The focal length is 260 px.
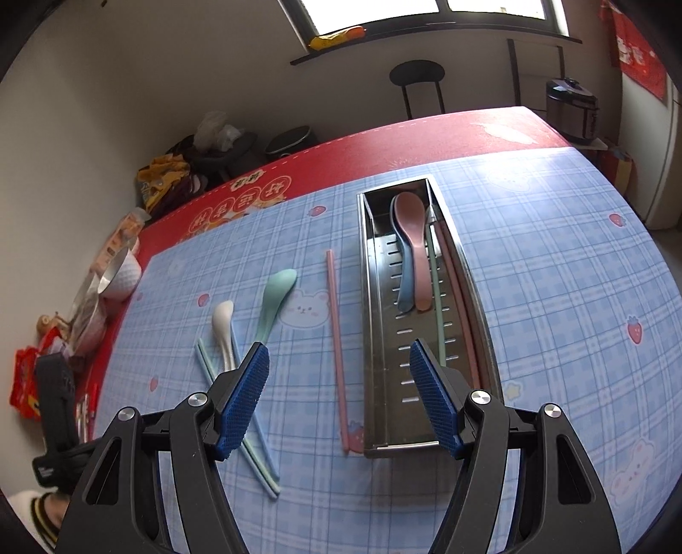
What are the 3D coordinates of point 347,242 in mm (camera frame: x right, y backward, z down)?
(14, -327, -51)

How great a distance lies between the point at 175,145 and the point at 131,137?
0.255m

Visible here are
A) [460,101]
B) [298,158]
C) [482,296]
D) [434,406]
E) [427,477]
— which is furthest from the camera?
[460,101]

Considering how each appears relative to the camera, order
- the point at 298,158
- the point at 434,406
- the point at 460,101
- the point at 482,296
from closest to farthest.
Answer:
the point at 434,406 → the point at 482,296 → the point at 298,158 → the point at 460,101

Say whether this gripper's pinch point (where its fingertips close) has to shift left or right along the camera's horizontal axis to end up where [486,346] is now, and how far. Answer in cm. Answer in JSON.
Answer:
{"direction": "right", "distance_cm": 10.5}

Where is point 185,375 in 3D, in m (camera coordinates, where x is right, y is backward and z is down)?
(-0.203, -0.299, 0.125)

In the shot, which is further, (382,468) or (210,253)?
(210,253)

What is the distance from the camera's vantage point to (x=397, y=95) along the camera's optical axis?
3.187 ft

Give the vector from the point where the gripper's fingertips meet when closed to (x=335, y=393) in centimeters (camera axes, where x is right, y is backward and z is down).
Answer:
(-0.2, -9.4, 6.3)

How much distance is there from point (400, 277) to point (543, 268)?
156 millimetres

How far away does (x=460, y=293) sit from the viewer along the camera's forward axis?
0.226 meters

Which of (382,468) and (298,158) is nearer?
(382,468)

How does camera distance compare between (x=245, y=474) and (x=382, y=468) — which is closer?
(x=382, y=468)

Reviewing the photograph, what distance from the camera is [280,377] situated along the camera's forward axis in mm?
252

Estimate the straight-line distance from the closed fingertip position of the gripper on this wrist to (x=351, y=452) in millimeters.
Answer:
118

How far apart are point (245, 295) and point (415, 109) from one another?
115.6 cm

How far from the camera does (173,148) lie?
0.998 metres

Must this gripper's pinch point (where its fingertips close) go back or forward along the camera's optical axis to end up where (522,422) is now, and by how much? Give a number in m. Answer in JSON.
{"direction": "back", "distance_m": 0.067}

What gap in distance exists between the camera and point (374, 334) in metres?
0.210

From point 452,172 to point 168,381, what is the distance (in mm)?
511

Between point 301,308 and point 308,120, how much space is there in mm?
1149

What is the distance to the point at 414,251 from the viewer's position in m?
0.252

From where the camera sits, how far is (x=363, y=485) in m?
0.165

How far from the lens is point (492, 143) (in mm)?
346

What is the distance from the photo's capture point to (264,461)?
0.201m

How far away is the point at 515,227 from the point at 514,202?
4.8 cm

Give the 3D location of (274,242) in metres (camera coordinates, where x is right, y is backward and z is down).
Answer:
(-0.092, -0.385, -0.060)
